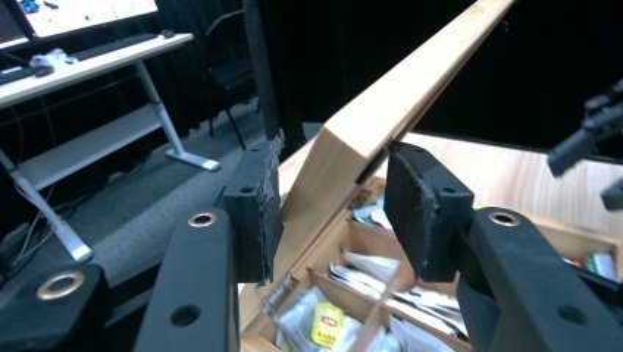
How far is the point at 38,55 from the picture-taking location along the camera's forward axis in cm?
153.6

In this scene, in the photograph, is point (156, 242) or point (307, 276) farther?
point (156, 242)

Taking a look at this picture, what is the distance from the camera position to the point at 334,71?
1280 millimetres

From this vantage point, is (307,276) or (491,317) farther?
(307,276)

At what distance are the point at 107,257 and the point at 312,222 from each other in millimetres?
1643

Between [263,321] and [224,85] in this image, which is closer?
[263,321]

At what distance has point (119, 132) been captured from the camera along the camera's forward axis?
1.771 m

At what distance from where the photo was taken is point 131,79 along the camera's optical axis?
1.872 m

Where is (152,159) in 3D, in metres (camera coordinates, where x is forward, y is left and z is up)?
(2.142, 1.075, 0.116)

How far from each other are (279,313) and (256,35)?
1320 mm

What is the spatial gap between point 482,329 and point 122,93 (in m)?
2.184

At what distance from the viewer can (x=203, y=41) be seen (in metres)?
2.219

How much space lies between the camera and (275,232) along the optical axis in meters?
0.095

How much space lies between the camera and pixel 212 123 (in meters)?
2.432

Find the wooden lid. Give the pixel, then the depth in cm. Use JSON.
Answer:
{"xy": [382, 110], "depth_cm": 8.9}

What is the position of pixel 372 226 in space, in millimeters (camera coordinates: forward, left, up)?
(309, -59, -49)

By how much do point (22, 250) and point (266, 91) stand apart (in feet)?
4.580

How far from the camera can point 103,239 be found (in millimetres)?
1529
